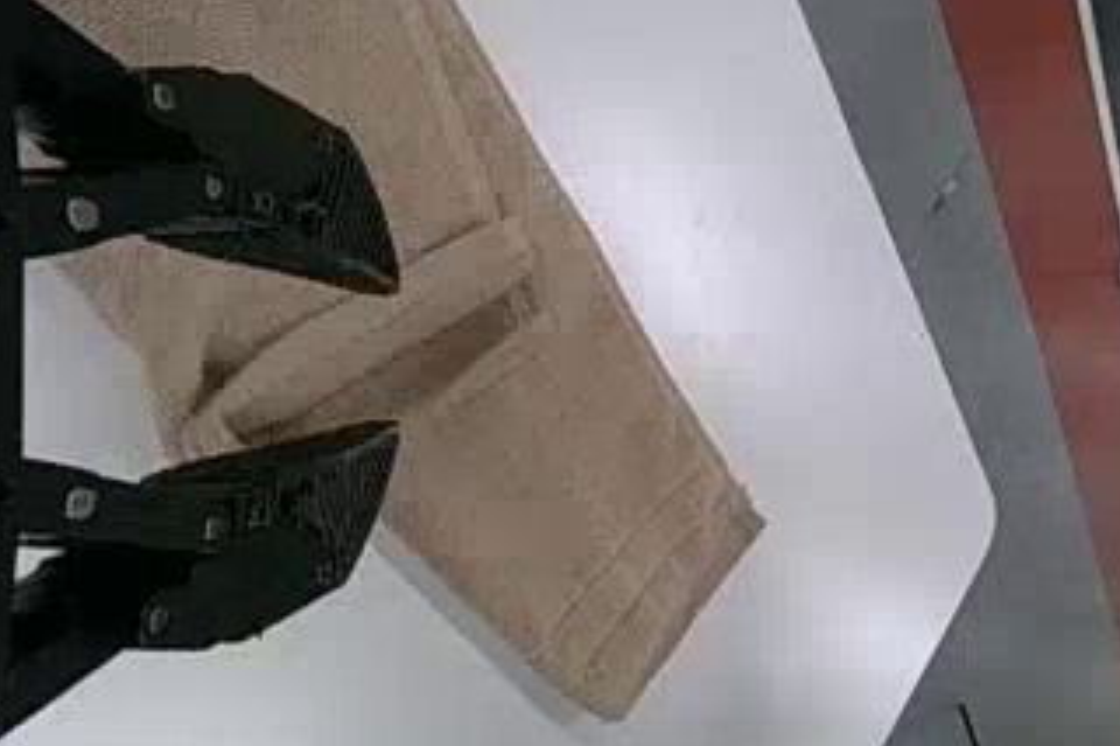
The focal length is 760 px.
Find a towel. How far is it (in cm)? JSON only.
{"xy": [568, 502], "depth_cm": 39.9}
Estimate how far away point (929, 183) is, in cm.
207.1
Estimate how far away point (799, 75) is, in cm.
48.2
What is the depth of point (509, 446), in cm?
37.1
